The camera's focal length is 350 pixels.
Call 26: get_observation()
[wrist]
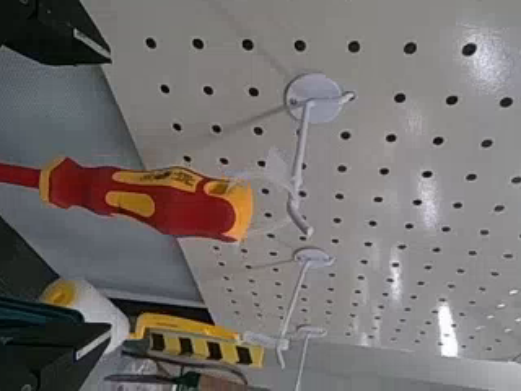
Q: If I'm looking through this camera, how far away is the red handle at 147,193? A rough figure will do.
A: 0.16 meters
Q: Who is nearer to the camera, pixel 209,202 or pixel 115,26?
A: pixel 209,202
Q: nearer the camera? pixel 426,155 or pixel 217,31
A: pixel 217,31
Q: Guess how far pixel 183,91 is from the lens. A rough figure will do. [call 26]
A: 0.23 meters
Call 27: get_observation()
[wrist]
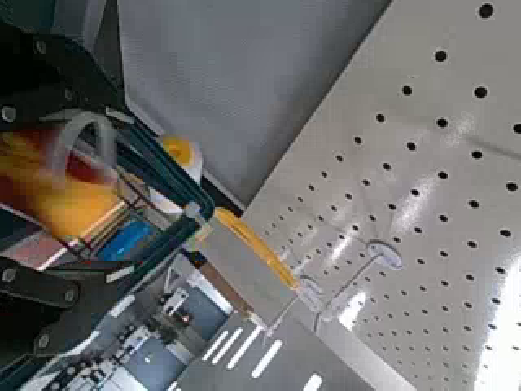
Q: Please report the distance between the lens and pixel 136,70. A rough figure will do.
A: 0.48 meters
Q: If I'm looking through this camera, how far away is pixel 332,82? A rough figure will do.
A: 0.28 meters
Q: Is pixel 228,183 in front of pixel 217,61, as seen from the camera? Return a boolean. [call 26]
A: true
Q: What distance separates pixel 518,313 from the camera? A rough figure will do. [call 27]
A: 0.27 meters
